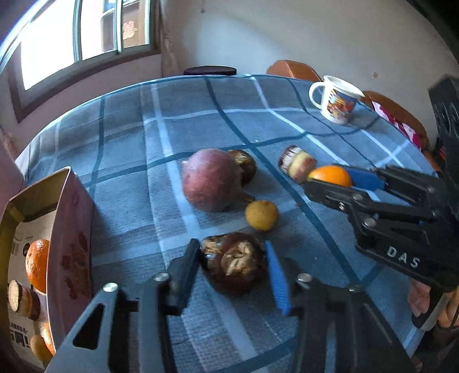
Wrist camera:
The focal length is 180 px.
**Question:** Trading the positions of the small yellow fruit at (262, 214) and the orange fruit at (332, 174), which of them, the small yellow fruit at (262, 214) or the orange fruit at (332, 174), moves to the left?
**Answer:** the orange fruit

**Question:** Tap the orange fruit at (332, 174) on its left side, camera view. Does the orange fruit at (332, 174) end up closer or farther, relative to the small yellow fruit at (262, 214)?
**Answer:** farther

